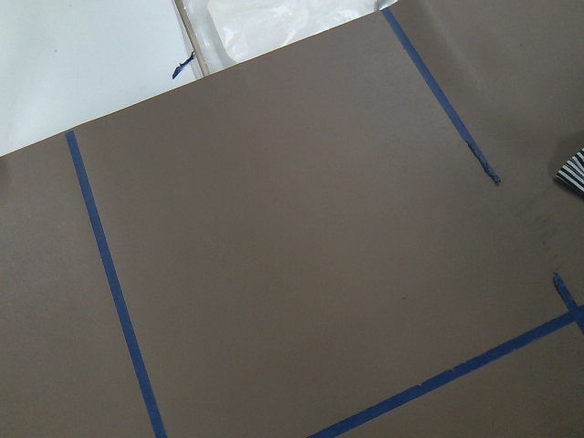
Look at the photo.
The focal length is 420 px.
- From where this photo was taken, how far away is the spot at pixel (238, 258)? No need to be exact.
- Roughly 43 cm
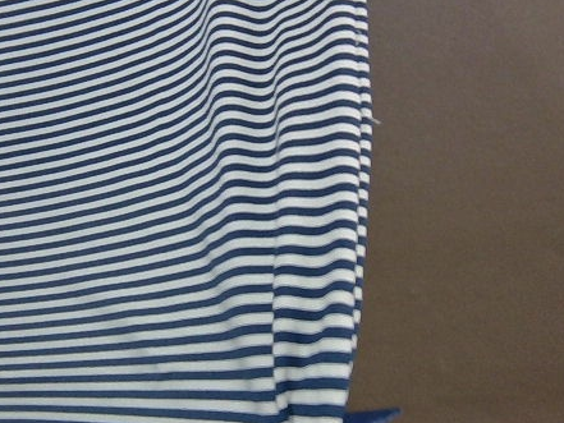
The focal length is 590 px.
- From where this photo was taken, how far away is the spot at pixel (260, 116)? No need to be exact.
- Roughly 23 cm
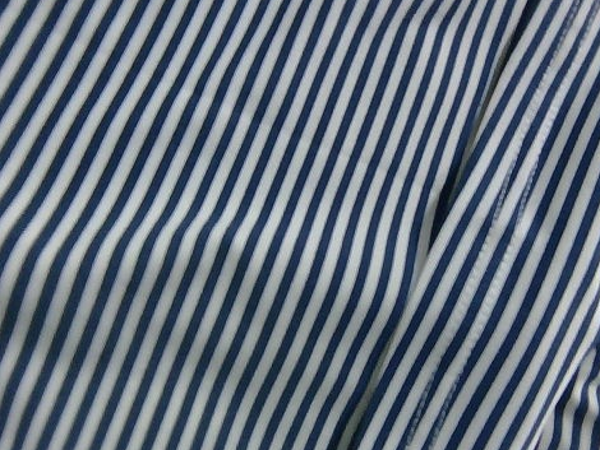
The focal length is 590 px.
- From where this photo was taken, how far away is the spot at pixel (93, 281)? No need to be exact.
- Roughly 16 cm
